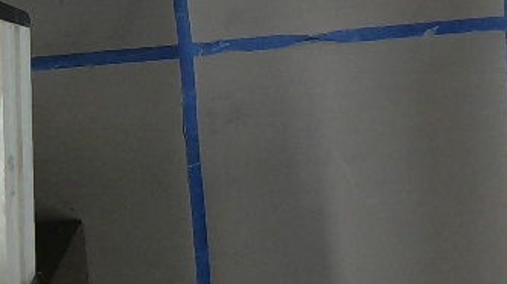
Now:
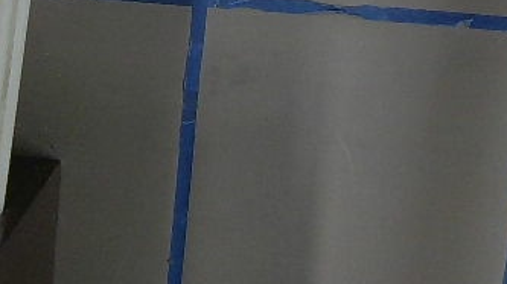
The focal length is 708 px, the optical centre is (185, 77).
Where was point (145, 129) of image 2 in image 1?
[155, 178]
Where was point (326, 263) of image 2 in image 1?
[345, 276]
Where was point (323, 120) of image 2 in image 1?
[318, 142]
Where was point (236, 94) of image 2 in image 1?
[234, 132]
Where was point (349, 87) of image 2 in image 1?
[336, 107]
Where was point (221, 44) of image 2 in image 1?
[211, 88]
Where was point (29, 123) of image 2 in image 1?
[48, 190]
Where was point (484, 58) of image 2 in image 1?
[456, 60]
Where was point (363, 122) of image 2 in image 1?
[355, 138]
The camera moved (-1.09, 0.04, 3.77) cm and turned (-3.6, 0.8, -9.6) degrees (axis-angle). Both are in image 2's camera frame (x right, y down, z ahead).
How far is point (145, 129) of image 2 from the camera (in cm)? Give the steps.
In image 1: (155, 178)
Lens distortion: small
Corrected for the turn = (155, 178) rotated by (3.6, -0.8, 9.6) degrees = (133, 126)
Disparity in x = 133 - 145 = -12 px
Pixels from centre = 133 - 185 = -52 px
Depth = (focal length * move right - pixels from centre * move ahead) / disparity = (708 * (-1.09) - (-52) * 3.77) / (-12) = (-771.72 - (-196.04)) / (-12) = -575.68 / (-12) = 48.0 cm
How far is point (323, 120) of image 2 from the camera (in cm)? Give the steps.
In image 1: (318, 142)
Lens distortion: small
Corrected for the turn = (318, 142) rotated by (3.6, -0.8, 9.6) degrees = (298, 118)
Disparity in x = 298 - 323 = -25 px
Pixels from centre = 298 - 185 = 113 px
Depth = (focal length * move right - pixels from centre * move ahead) / disparity = (708 * (-1.09) - 113 * 3.77) / (-25) = (-771.72 - 426.01) / (-25) = -1197.73 / (-25) = 47.9 cm
